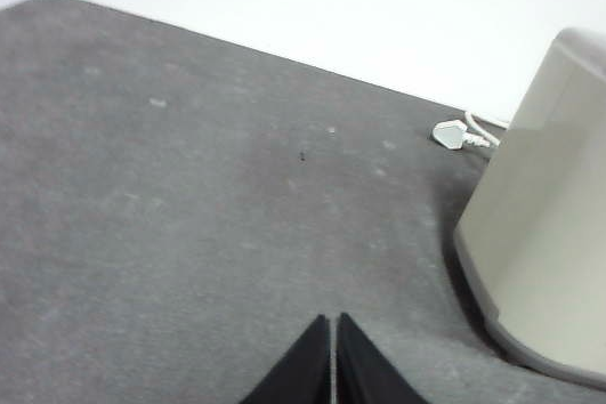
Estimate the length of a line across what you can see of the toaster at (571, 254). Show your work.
True size ~ 21.5 cm
Edges: (571, 29), (571, 381)
Size in the image = 381 - 29 = 352 px
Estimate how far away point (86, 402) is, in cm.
22.8
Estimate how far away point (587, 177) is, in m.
0.269
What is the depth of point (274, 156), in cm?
47.2
